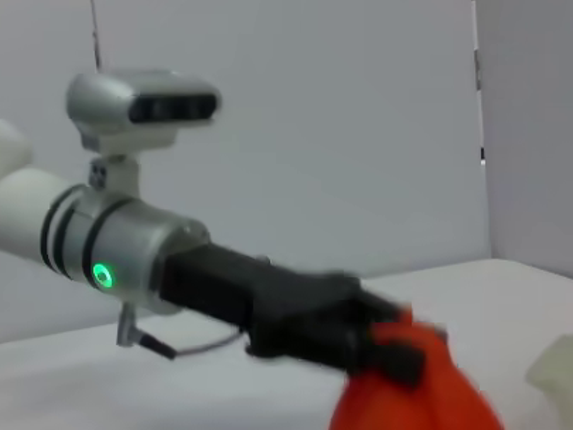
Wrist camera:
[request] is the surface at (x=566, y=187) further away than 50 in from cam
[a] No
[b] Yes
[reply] [a] No
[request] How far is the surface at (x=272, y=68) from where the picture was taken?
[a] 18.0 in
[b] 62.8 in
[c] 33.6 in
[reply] [c] 33.6 in
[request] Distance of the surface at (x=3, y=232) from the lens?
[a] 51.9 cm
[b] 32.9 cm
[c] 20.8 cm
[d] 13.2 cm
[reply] [a] 51.9 cm
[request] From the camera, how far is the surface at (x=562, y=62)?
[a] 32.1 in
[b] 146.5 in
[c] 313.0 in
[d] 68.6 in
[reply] [a] 32.1 in
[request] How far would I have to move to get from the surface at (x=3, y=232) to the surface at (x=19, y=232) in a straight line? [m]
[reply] 0.013 m
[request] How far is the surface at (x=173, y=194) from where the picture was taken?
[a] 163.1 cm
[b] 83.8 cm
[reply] [b] 83.8 cm
